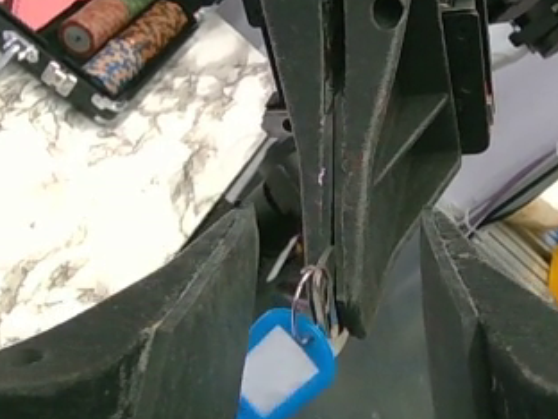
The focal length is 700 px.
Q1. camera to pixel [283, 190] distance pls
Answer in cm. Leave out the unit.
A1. 63.6

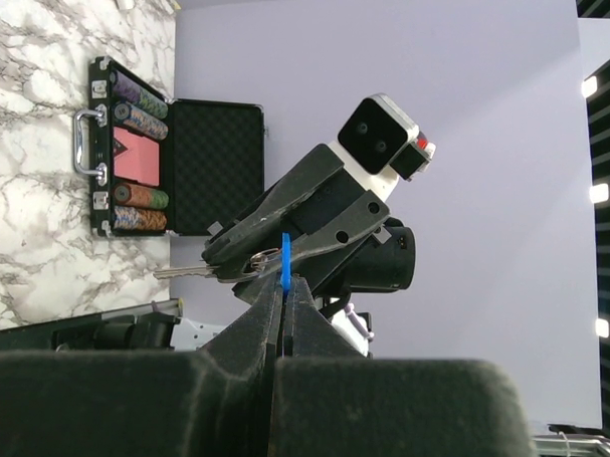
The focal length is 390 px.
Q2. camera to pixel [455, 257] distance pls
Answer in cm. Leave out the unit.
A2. 87.6

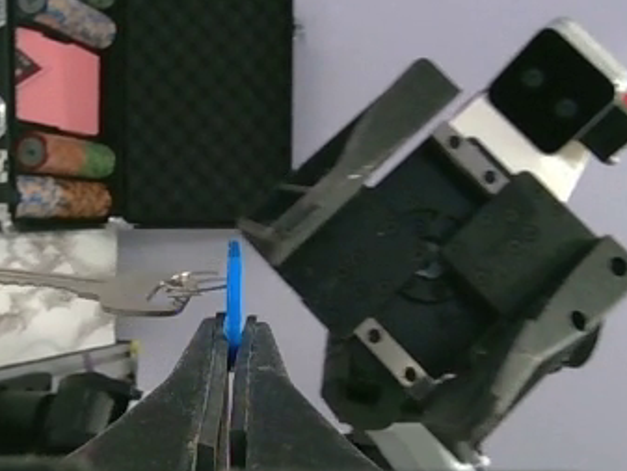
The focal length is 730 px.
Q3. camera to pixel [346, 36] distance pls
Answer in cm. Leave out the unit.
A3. 91.5

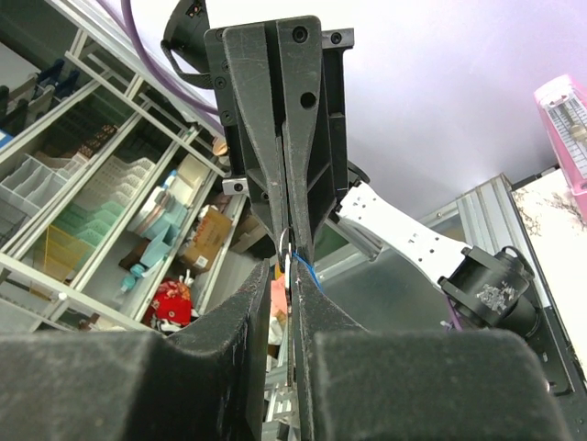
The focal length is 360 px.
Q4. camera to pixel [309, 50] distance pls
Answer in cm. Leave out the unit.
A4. 17.3

